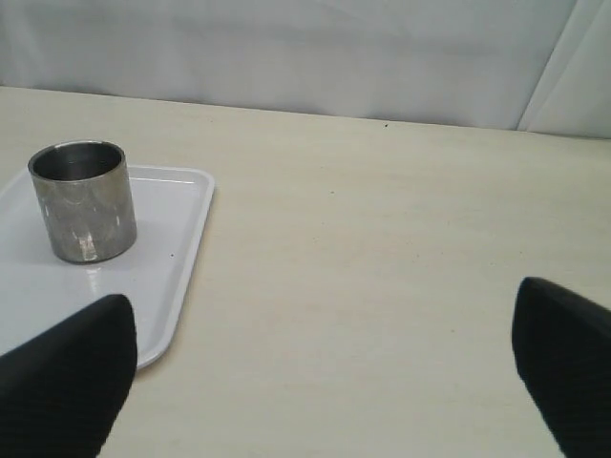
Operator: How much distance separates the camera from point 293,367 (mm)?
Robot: 318 mm
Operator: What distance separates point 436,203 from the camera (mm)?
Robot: 502 mm
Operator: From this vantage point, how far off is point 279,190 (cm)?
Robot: 49.9 cm
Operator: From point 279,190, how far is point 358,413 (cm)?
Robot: 25.9 cm
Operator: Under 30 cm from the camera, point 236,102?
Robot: No
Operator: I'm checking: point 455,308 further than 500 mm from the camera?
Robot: No
